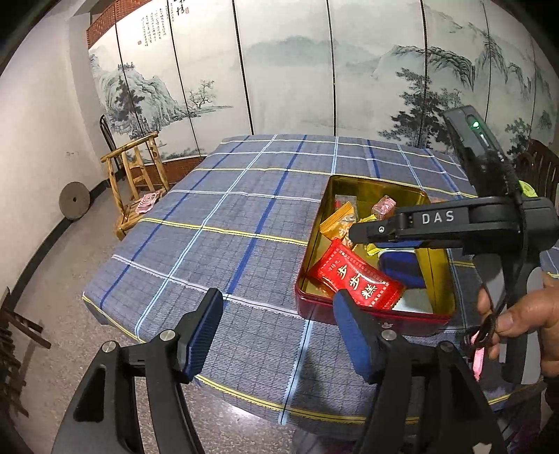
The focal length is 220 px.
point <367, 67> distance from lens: 76 cm.
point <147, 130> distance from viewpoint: 136 cm.
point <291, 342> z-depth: 21 cm.
